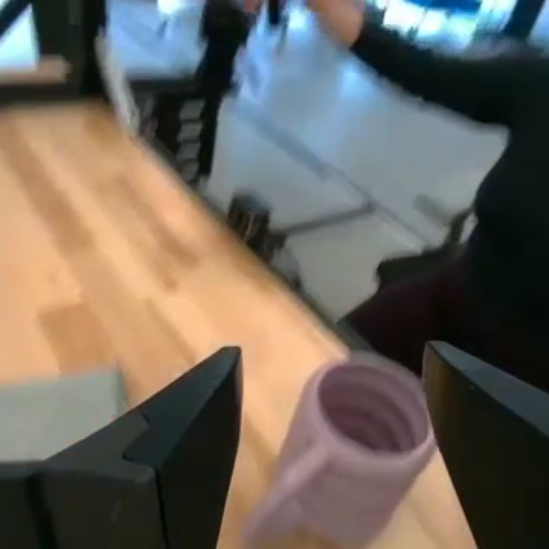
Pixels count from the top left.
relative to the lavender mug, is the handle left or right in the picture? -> Left.
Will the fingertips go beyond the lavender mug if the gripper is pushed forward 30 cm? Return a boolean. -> True
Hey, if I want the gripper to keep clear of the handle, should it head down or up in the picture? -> Up.
